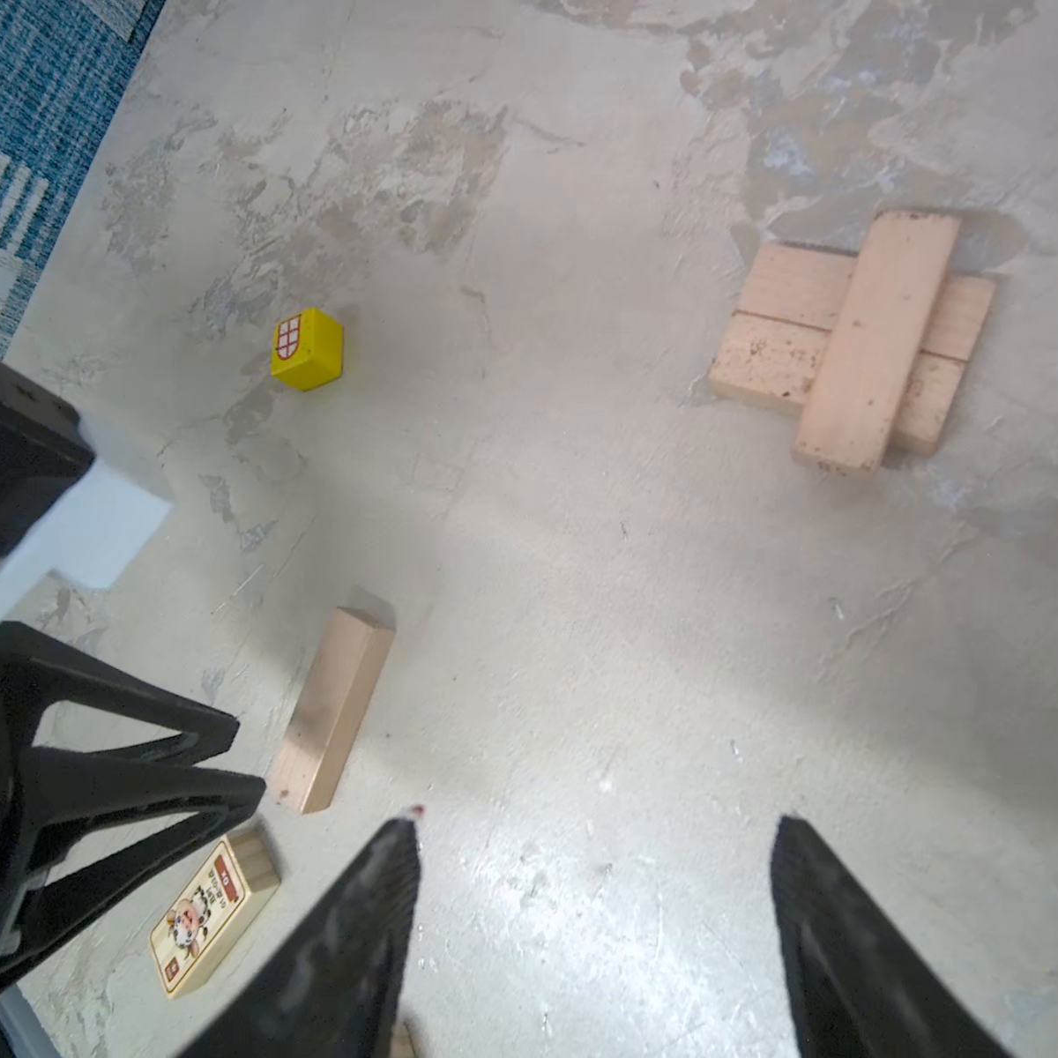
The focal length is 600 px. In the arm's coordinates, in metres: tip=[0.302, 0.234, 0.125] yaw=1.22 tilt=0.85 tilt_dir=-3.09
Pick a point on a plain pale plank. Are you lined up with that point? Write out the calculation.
Plain pale plank: pixel (354, 644)
Where the gripper would land if it went straight down: (730, 786)
Error right in the picture ~ -0.149 m
Error up in the picture ~ 0.047 m
Picture right, in the arm's axes = (cos(yaw), sin(yaw)) = (cos(1.22), sin(1.22)) = (0.344, 0.939)
Picture up, in the arm's axes = (-sin(yaw), cos(yaw)) = (-0.939, 0.344)
Move = error right * picture right + error up * picture up = -0.149 * (0.344, 0.939) + 0.047 * (-0.939, 0.344) = (-0.095, -0.124) m
New position = tip + move = (0.302, 0.234) + (-0.095, -0.124) = (0.207, 0.110) m
Distance to move = sqrt((-0.095)**2 + (-0.124)**2) = 0.156 m
Lined up (within 0.02 m)? 0.156 >= 0.02, so no
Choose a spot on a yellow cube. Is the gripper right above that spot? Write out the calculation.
Yellow cube: pixel (308, 343)
Where the gripper would land if it went straight down: (730, 786)
Error right in the picture ~ -0.189 m
Error up in the picture ~ 0.184 m
Picture right, in the arm's axes = (cos(yaw), sin(yaw)) = (cos(1.22), sin(1.22)) = (0.344, 0.939)
Picture up, in the arm's axes = (-sin(yaw), cos(yaw)) = (-0.939, 0.344)
Move = error right * picture right + error up * picture up = -0.189 * (0.344, 0.939) + 0.184 * (-0.939, 0.344) = (-0.238, -0.114) m
New position = tip + move = (0.302, 0.234) + (-0.238, -0.114) = (0.064, 0.120) m
Distance to move = sqrt((-0.238)**2 + (-0.114)**2) = 0.264 m
Lined up (within 0.02 m)? 0.264 >= 0.02, so no
